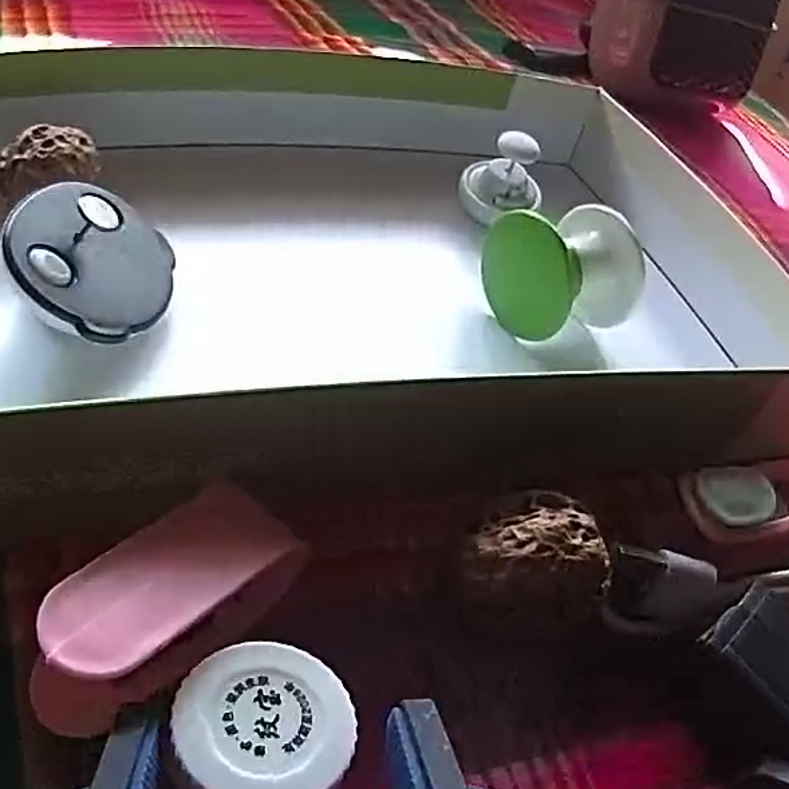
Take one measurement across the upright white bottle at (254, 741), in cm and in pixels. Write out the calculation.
True size ≈ 2.5 cm
Edges: (172, 741), (356, 741)
Apparent size = 356 − 172 = 184 px
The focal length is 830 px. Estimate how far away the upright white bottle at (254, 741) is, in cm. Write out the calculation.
Depth = focal length × true size ÷ apparent size = 830 × 2.5 ÷ 184 = 11.3 cm
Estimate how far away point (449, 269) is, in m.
0.22
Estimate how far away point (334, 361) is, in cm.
18.8
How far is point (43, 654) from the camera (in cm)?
11.0
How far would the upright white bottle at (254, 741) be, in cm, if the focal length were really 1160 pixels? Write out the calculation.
Depth = focal length × true size ÷ apparent size = 1160 × 2.5 ÷ 184 = 15.8 cm
